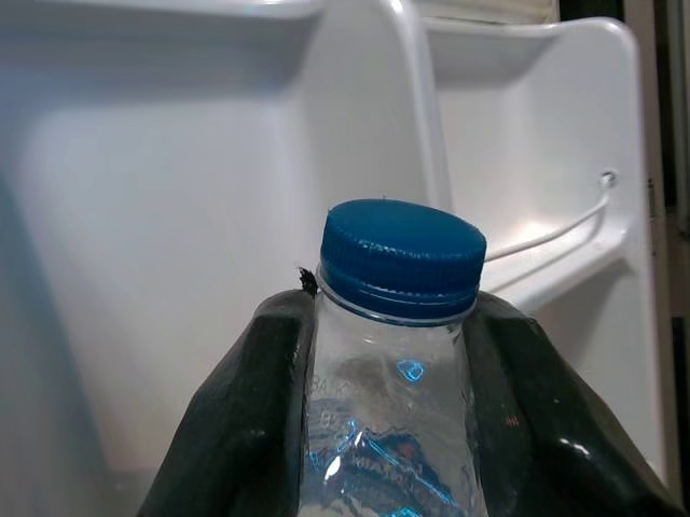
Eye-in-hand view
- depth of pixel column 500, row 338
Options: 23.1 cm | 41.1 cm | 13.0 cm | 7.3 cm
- 7.3 cm
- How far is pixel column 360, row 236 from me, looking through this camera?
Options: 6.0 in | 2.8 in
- 2.8 in
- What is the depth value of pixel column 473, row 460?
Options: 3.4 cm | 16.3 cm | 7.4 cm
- 7.4 cm
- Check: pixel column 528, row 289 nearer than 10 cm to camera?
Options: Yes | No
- No
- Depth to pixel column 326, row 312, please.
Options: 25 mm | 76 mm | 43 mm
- 76 mm
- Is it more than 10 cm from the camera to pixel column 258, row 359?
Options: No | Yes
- No
